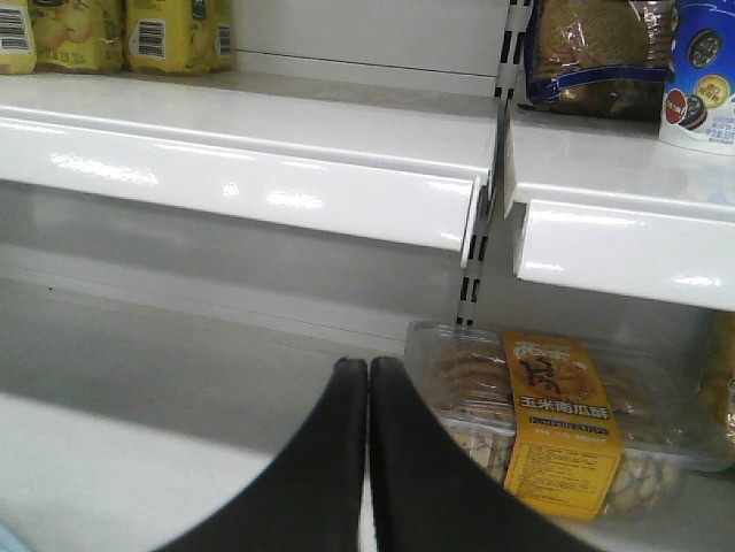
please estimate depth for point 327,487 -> ~71 millimeters
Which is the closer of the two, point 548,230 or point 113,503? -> Point 548,230
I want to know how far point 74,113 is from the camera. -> ~271 millimeters
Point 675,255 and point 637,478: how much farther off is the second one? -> ~225 millimeters
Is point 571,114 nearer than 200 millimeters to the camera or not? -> No
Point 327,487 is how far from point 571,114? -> ~426 millimeters
